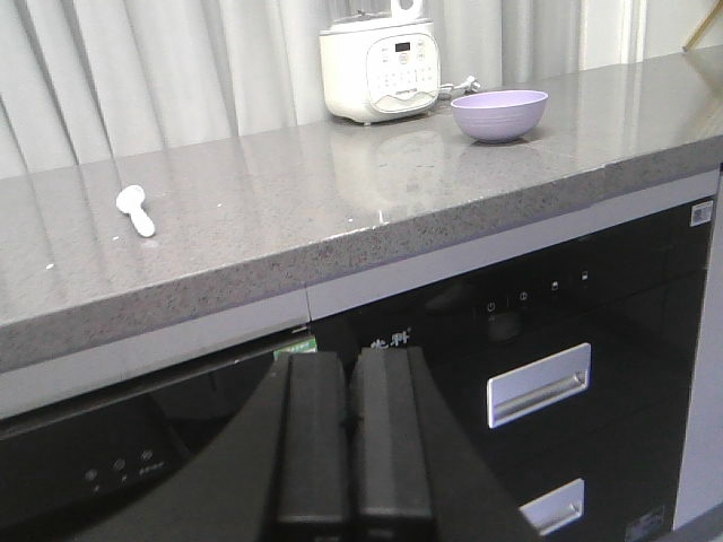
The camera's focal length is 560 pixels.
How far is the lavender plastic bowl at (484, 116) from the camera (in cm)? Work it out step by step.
Real size ≈ 12.1 cm
Edges: (453, 116), (541, 116)
Size in pixels = 541 - 453 = 88 px
Depth = focal length * real size / size in pixels = 560 * 12.1 / 88 = 77.0 cm
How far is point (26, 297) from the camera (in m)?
0.502
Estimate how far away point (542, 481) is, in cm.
81.5
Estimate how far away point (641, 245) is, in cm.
74.3
